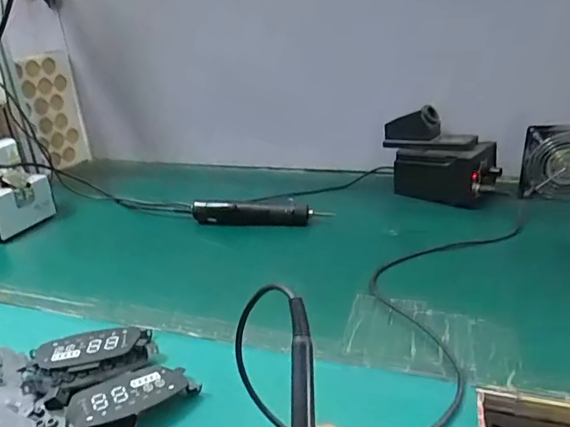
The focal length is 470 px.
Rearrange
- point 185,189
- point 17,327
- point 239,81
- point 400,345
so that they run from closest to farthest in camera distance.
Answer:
1. point 400,345
2. point 17,327
3. point 185,189
4. point 239,81

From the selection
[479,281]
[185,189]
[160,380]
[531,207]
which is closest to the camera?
[160,380]

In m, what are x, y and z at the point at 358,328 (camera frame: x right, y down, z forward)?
(0.081, 0.127, 0.521)

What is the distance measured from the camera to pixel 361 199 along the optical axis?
2.735ft

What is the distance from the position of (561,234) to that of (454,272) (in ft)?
0.628

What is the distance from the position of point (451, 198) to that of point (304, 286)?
295 mm

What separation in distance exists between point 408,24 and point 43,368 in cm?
84.6

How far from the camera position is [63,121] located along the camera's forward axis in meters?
1.115

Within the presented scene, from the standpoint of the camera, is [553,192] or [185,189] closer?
[553,192]

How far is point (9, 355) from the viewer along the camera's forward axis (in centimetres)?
49.4

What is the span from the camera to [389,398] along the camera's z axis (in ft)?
1.481

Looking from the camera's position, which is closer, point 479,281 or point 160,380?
point 160,380

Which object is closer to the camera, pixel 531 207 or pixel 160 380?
pixel 160 380

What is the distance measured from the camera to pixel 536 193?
2.647 ft

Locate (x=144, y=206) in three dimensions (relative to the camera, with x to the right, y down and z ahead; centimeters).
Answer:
(-26.4, -1.2, 87.2)

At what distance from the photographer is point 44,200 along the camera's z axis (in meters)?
0.839

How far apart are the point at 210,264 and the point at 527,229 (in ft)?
1.624

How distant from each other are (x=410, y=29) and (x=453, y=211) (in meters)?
0.396

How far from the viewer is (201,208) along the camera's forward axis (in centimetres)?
80.3

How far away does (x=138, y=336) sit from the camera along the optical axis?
0.493 m

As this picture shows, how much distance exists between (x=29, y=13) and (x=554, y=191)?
1.154m

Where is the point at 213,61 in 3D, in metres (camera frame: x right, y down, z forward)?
(-0.194, -0.414, 1.271)

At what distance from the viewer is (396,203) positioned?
0.821 meters
